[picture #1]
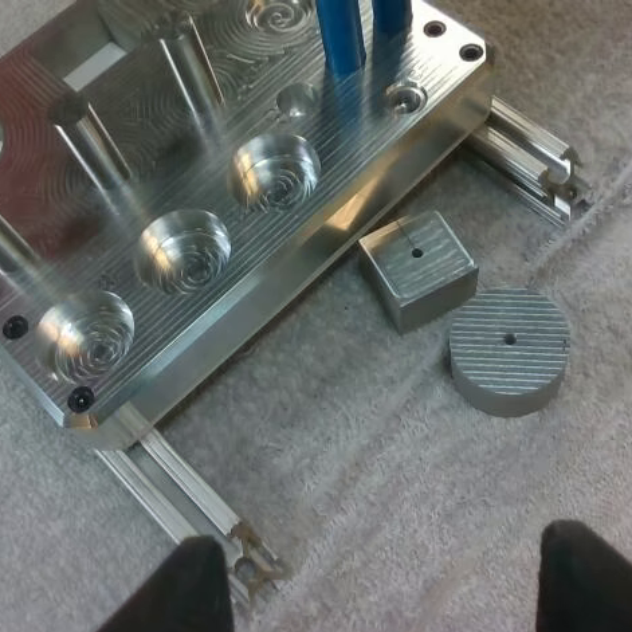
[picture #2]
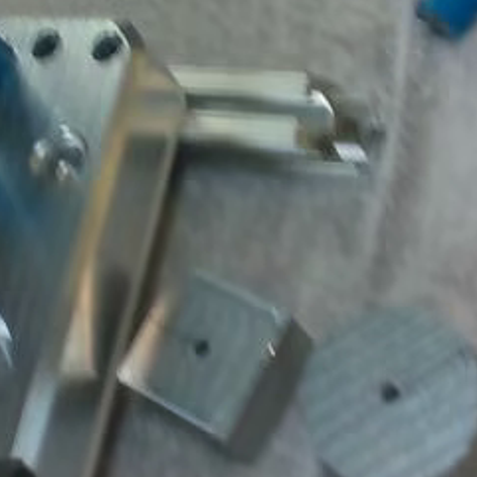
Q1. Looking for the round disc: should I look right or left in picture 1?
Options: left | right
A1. right

